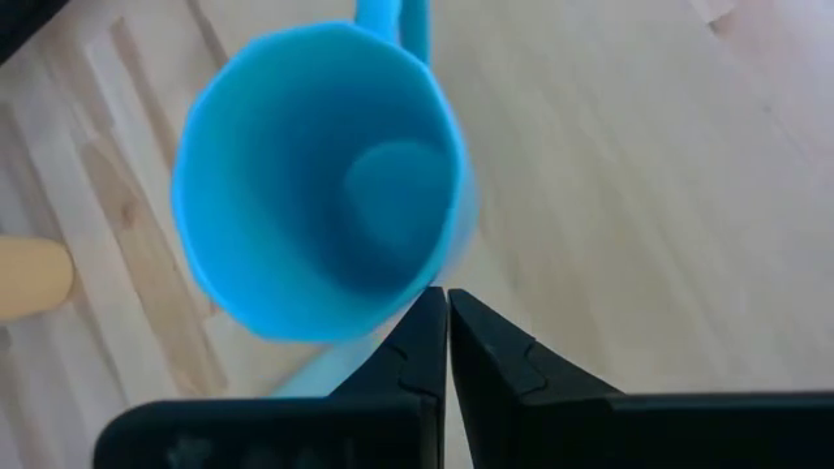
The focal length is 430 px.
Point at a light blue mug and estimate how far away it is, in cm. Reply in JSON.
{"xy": [326, 194], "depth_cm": 18.1}
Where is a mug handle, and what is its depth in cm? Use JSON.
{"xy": [395, 21], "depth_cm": 12.7}
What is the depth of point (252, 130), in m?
0.140
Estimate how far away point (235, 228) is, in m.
0.143
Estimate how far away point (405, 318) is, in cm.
8.7
